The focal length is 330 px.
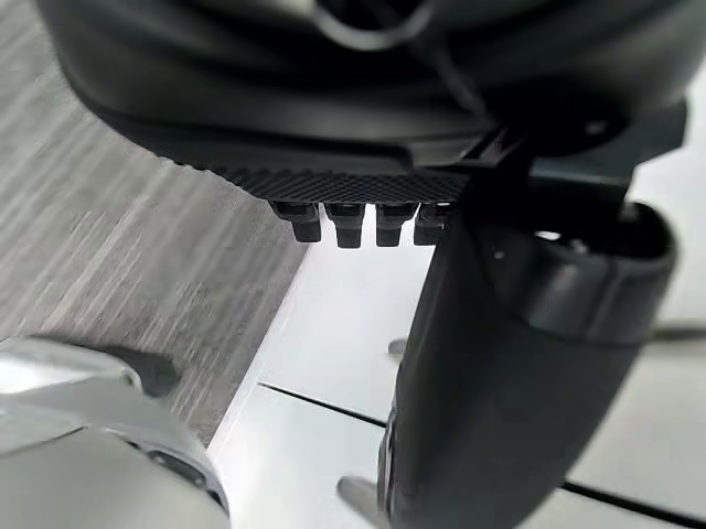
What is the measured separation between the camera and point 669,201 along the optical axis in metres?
0.140

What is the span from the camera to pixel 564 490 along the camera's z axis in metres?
0.105

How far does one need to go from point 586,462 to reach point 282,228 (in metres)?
0.604

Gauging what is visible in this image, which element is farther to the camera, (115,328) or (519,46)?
(115,328)

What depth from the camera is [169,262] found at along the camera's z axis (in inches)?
21.09

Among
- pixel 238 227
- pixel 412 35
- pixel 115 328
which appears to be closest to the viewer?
pixel 412 35

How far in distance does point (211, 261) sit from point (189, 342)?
0.137 metres

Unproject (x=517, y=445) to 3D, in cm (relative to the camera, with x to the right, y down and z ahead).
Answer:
(2.5, 2.7, 5.4)

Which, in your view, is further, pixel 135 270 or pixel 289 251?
pixel 289 251

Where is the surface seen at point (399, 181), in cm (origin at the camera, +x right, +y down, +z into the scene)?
(0.7, -2.1, 6.9)

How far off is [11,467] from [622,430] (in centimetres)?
20.9

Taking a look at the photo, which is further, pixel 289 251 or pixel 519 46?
pixel 289 251

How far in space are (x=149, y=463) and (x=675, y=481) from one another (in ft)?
0.631

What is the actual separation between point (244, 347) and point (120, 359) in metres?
0.172

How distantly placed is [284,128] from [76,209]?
606 millimetres

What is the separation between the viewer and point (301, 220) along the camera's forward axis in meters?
0.124

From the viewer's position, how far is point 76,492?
11.8cm

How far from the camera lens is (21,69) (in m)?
0.469

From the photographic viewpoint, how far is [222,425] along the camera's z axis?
519 millimetres

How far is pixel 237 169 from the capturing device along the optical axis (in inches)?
2.57

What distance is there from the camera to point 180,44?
0.126ft

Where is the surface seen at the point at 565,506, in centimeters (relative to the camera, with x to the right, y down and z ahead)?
(6.2, 7.0, 10.2)

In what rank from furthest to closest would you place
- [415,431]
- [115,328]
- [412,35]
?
[115,328], [415,431], [412,35]
